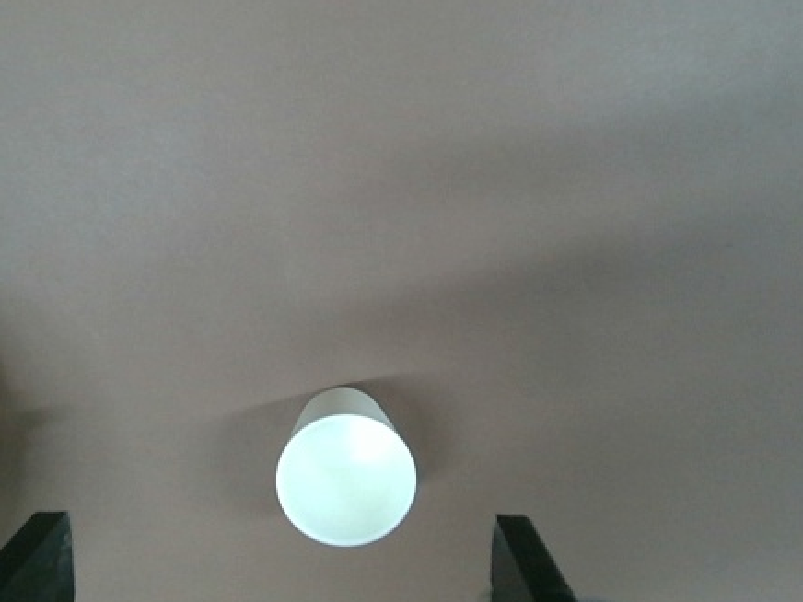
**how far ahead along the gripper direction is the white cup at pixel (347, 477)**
22.2 centimeters

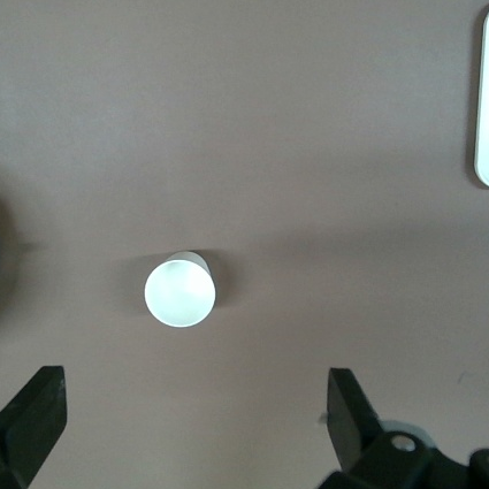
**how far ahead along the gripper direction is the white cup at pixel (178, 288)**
32.7 centimeters

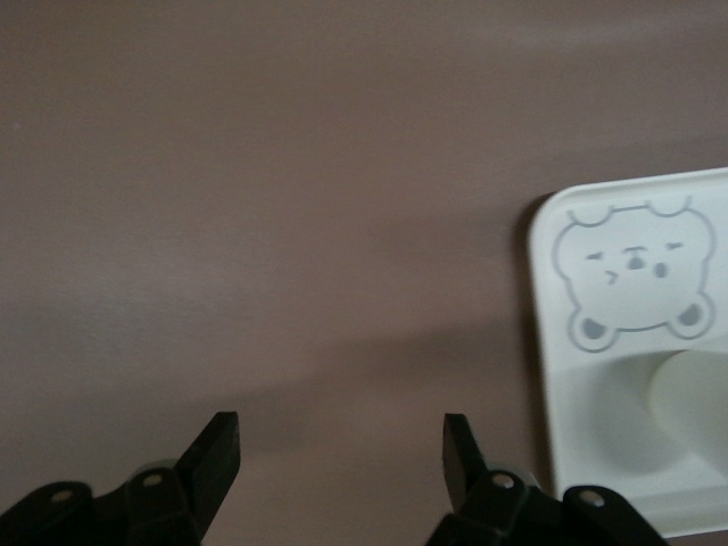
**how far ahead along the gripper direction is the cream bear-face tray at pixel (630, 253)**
11.6 centimeters

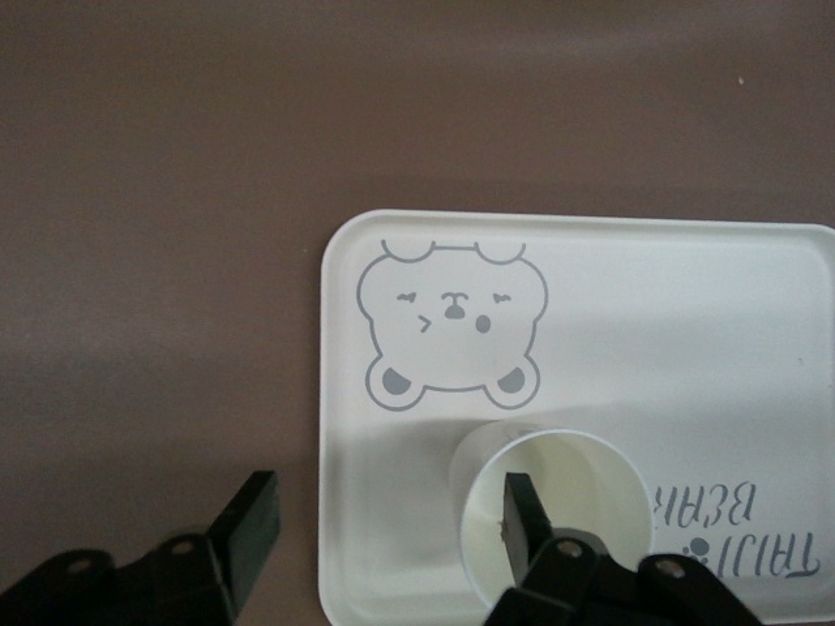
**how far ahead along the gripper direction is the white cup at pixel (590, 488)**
9.5 centimeters

